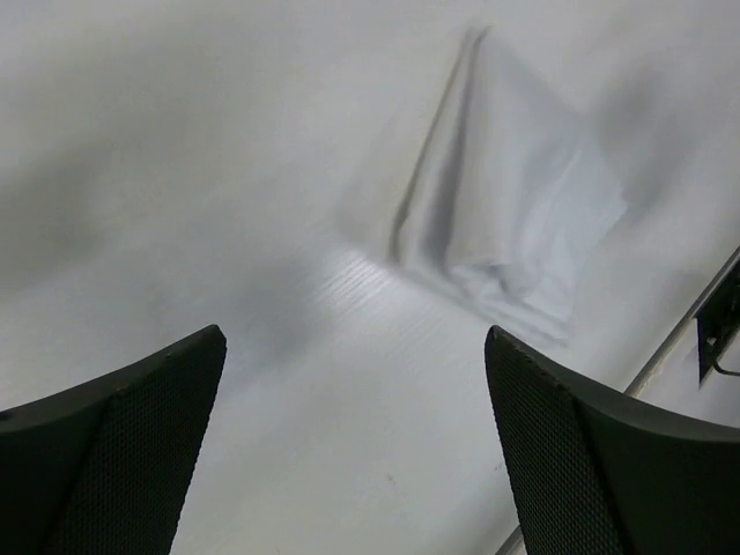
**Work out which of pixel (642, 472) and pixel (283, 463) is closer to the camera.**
pixel (642, 472)

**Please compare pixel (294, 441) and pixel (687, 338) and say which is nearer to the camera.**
pixel (294, 441)

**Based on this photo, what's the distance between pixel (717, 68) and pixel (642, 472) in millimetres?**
roughly 591 millimetres

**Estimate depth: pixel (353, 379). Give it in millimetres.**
roughly 273 millimetres

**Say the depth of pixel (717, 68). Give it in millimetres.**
roughly 479 millimetres

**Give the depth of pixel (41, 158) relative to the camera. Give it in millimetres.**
roughly 169 millimetres

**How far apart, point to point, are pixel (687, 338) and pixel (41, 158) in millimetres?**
roughly 656 millimetres

